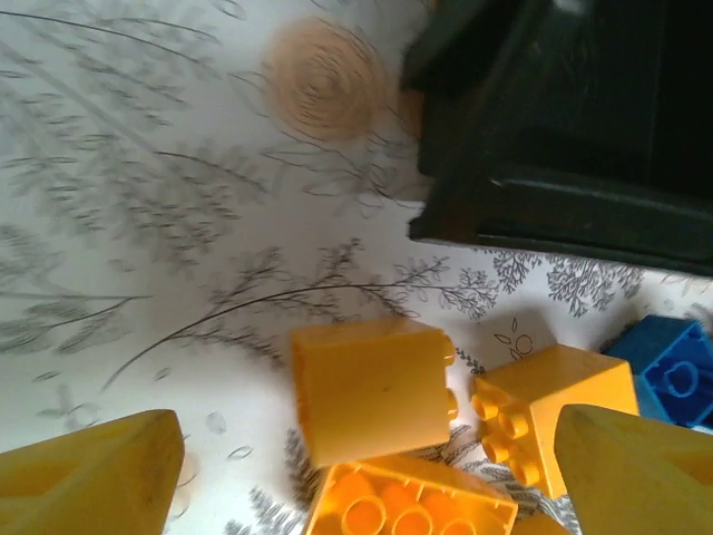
(1) Which direction, right or left from the camera's perspective, does the blue brick @ (674, 361) travel if someone pushes it directly toward the studded yellow-orange brick @ (540, 407)?
Solution: Left.
(2) Is the studded yellow-orange brick @ (540, 407) closer to the right or left edge of the photo?
Solution: Right.
(3) For the smooth-sided yellow-orange brick @ (368, 385) to have a smaller x coordinate than the blue brick @ (674, 361), which way must the x-axis increase across the image: right or left?
Solution: Right.
